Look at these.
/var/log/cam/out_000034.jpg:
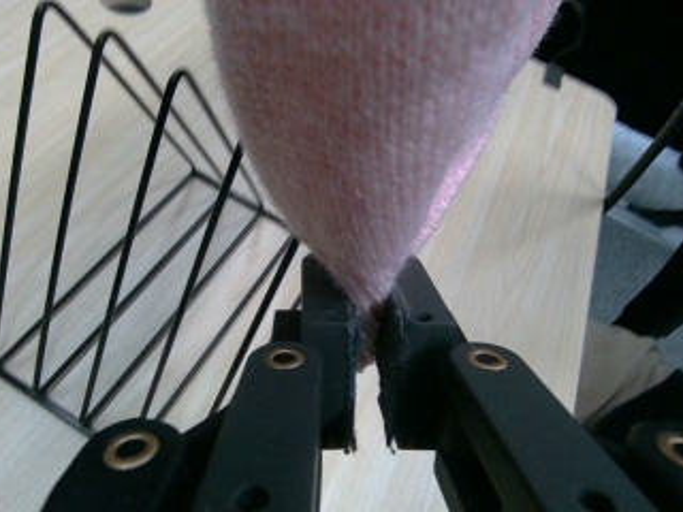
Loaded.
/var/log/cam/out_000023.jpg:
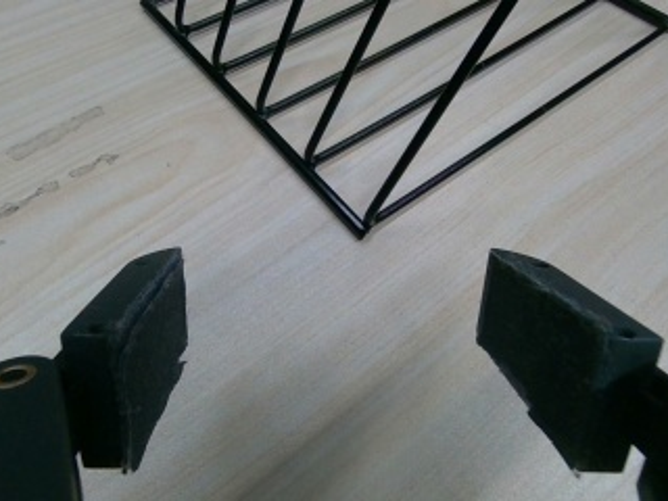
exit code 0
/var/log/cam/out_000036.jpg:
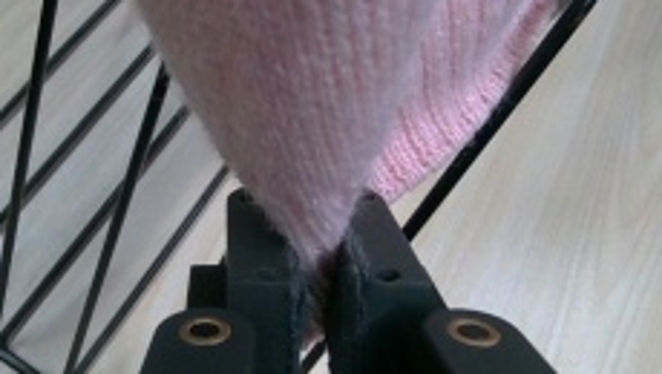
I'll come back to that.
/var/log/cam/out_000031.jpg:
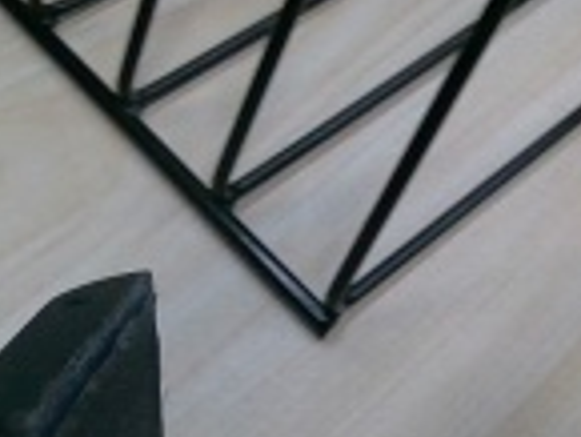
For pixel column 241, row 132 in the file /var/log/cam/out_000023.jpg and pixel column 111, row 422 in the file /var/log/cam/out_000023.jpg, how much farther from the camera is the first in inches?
roughly 4.4 inches
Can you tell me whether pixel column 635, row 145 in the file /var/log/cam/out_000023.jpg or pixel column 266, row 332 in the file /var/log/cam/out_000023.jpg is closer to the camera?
pixel column 266, row 332 in the file /var/log/cam/out_000023.jpg
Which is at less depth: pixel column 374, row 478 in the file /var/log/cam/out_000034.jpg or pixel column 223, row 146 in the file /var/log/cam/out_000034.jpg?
pixel column 374, row 478 in the file /var/log/cam/out_000034.jpg
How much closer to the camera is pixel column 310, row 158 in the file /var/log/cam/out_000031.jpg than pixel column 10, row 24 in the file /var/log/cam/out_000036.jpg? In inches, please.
3.6 inches
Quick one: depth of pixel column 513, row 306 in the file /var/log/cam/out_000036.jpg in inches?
roughly 11.1 inches
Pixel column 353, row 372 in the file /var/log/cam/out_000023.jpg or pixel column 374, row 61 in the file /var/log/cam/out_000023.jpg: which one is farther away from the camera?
pixel column 374, row 61 in the file /var/log/cam/out_000023.jpg
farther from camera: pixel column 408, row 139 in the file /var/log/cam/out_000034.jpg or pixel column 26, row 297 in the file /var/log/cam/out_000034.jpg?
pixel column 26, row 297 in the file /var/log/cam/out_000034.jpg
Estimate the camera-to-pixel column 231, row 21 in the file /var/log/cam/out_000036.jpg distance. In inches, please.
roughly 2.8 inches
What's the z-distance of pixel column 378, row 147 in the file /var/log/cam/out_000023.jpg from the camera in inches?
roughly 7.1 inches
